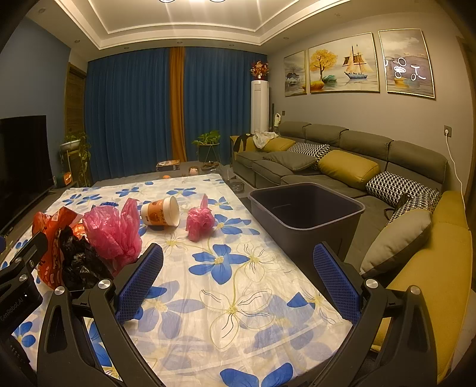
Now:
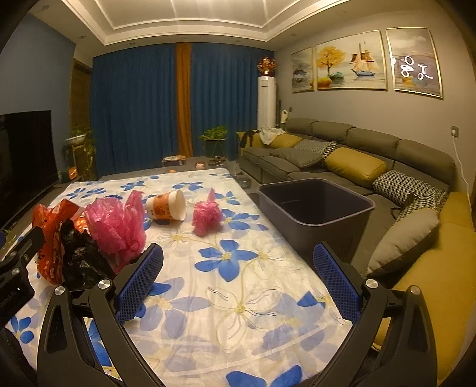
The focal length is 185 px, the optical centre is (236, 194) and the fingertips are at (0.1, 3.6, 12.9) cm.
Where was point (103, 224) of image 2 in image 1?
[100, 232]
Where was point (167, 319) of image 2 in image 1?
[163, 321]
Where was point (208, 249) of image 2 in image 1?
[202, 254]
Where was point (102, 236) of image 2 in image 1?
[100, 243]
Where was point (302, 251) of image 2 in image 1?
[293, 254]
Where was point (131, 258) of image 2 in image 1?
[128, 264]
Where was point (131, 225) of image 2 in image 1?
[127, 232]
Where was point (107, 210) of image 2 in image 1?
[104, 218]
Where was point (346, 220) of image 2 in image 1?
[336, 223]
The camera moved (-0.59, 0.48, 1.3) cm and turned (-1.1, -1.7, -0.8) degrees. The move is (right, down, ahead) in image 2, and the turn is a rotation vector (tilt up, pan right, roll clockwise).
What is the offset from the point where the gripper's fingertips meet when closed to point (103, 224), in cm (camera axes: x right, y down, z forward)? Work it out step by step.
Same point in image 1: (100, 232)
Lens distortion: too large to triangulate
Estimated depth ≈ 19.4 cm
Right of the camera ≈ -17.6 cm
Down from the camera ≈ 4.0 cm
From the fingertips = (right, down, depth) − fingertips = (-17.6, 4.0, 19.4) − (0.1, 3.6, 12.9) = (-17.7, 0.4, 6.5) cm
Is that point where the fingertips would close? no
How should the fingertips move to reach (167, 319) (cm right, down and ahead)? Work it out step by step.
Same point in image 1: (163, 321)
Lens distortion: too large to triangulate
Estimated depth ≈ 18.2 cm
Right of the camera ≈ -8.8 cm
Down from the camera ≈ 15.9 cm
From the fingertips = (right, down, depth) − fingertips = (-8.8, 15.9, 18.2) − (0.1, 3.6, 12.9) = (-8.9, 12.3, 5.3) cm
Is that point where the fingertips would close? no
